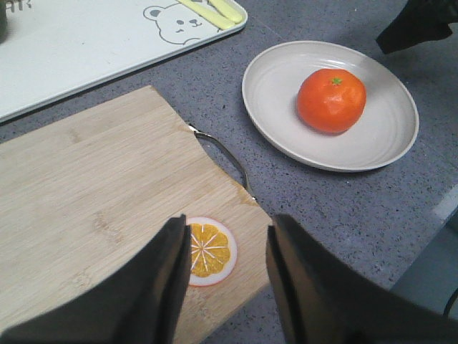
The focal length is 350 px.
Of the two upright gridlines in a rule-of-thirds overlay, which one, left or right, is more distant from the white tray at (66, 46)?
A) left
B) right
B
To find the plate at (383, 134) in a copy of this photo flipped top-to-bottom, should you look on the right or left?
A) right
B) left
A
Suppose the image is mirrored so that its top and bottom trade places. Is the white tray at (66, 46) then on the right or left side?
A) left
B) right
A
